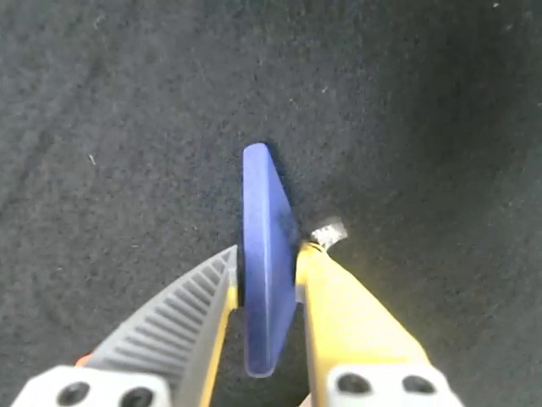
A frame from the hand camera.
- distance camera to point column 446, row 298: 0.151 meters
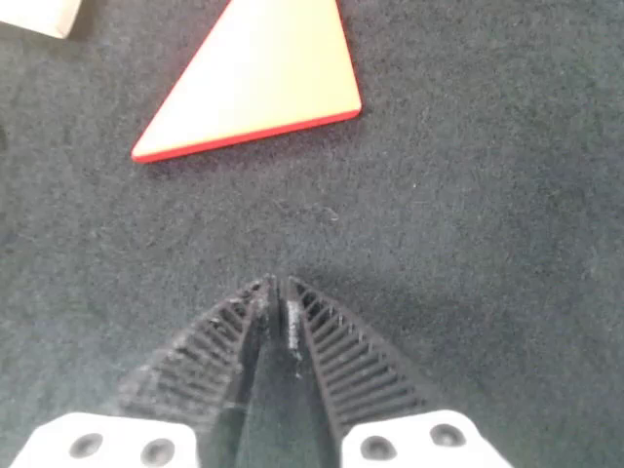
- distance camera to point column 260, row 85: 0.130 meters
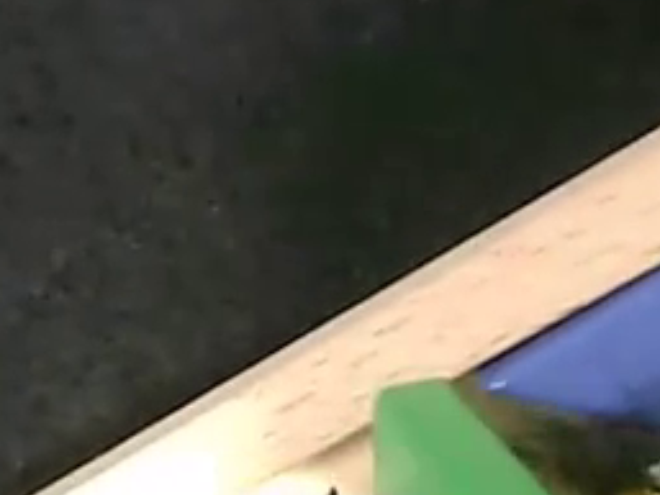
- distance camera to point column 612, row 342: 0.111 meters
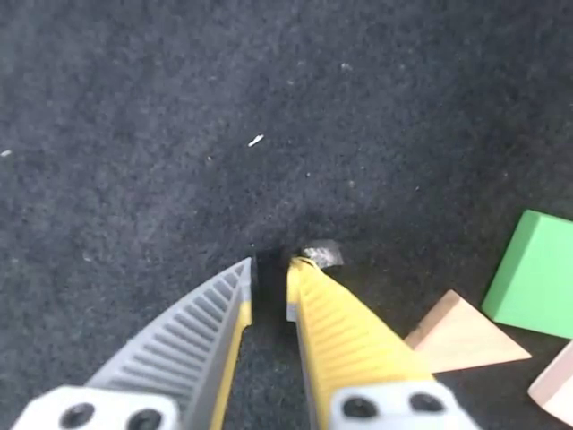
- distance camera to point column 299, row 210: 0.121 meters
